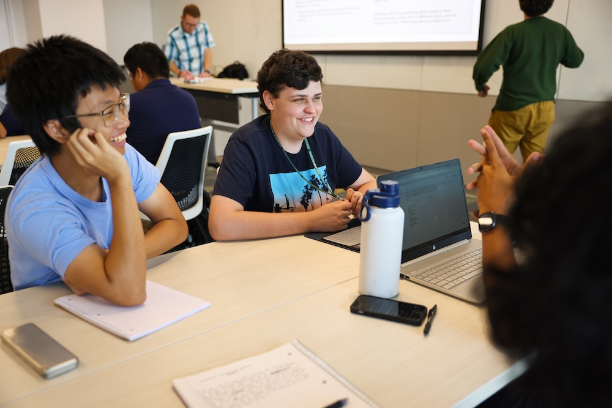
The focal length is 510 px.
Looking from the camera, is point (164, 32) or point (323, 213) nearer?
point (323, 213)

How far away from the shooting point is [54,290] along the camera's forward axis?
1.22m

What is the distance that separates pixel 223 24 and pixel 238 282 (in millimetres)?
6001

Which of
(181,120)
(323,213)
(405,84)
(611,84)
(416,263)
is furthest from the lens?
(405,84)

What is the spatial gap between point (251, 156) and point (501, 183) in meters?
0.85

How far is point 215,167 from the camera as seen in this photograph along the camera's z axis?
568cm

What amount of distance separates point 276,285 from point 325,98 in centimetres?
439

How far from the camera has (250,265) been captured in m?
1.35

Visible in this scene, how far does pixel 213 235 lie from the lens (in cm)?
156

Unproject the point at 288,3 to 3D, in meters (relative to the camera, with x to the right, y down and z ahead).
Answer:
(-0.19, -2.20, 5.60)

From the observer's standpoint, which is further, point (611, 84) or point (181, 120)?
point (611, 84)

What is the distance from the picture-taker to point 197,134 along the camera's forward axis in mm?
2545

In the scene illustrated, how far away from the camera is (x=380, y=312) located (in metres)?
1.06

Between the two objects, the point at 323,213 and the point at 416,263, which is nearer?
the point at 416,263

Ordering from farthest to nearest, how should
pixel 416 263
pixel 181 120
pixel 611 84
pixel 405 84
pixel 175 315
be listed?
pixel 405 84, pixel 611 84, pixel 181 120, pixel 416 263, pixel 175 315

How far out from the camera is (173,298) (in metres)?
1.15

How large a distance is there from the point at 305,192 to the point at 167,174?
0.99 meters

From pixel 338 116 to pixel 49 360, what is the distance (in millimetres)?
4663

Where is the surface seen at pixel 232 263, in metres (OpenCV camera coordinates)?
(-0.20, 0.16, 1.36)

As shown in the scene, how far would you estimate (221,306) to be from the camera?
1.12 metres

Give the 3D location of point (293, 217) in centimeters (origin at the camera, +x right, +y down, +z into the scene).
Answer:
(-4, 4, 159)

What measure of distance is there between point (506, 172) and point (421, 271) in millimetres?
317

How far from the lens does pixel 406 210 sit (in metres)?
1.30
